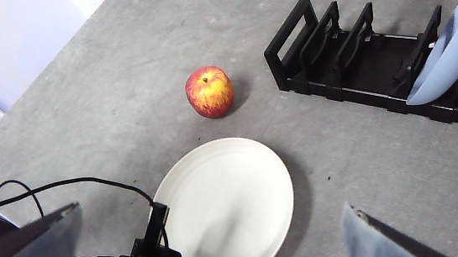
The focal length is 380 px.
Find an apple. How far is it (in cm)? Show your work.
Position in the image: (208, 91)
Edges: (195, 71), (226, 113)
Size in the image = √((226 - 195)² + (113 - 71)²) = 52 px
True size ≈ 8.1 cm
Depth = focal length · true size / size in the image = 380 · 8.1 / 52 = 59.2 cm
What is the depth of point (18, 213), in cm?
66.7
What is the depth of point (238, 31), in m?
0.696
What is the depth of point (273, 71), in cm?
54.8
